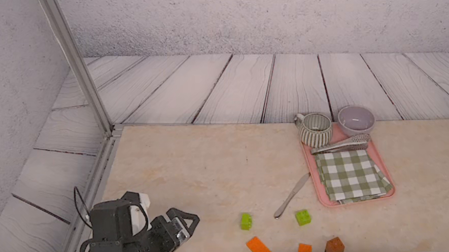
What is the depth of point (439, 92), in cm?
118.4
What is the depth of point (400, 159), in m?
1.14
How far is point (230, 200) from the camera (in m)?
1.06
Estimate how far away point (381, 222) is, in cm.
100.4
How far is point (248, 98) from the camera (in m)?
1.19
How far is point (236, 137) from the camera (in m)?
1.21
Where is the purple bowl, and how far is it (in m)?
(357, 120), 1.204 m
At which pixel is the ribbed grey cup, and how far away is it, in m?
(316, 129), 1.129 m
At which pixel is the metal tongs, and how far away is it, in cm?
(357, 142), 112.8 cm
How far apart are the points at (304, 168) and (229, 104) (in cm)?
31.2
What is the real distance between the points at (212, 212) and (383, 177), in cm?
48.7
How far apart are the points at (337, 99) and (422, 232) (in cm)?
46.9
